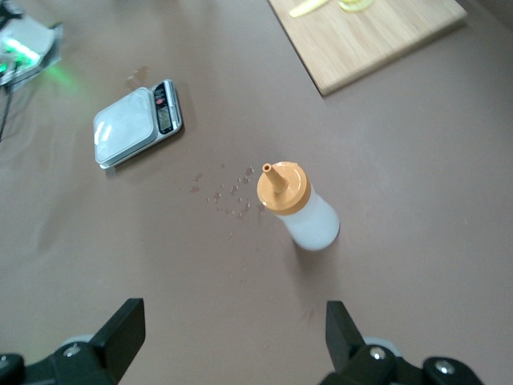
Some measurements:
Hey, how wide's the kitchen scale (inches)? Digits only. 8.0
What's the camera's distance to the kitchen scale (inches)? Digits only. 24.6
Which one is less deep in the scene, the sauce bottle or the wooden cutting board? sauce bottle
